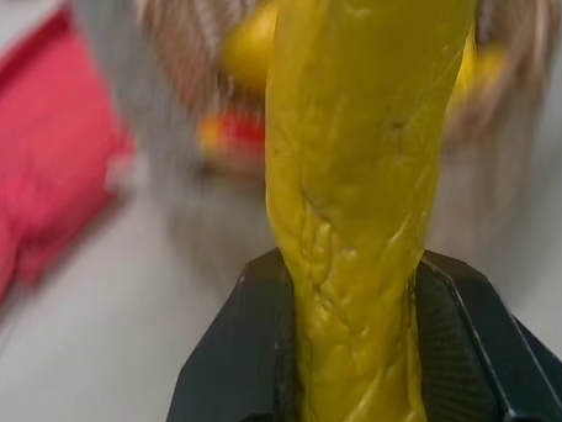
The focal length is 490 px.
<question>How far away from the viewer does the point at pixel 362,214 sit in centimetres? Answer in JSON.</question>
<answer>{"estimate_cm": 7.3}</answer>
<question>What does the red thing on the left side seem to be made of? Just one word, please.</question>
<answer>Fabric</answer>
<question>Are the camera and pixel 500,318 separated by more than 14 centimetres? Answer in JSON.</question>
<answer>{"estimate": false}</answer>
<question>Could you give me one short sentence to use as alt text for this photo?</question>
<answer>A dark gripper holds a long, wrinkled yellow object in front of a blurry woven basket.</answer>
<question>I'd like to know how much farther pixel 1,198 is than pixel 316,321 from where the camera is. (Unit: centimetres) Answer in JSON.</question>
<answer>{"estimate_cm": 25.9}</answer>
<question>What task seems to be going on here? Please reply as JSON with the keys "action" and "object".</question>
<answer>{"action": "holding in a gripper near a basket", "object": "long yellow item"}</answer>
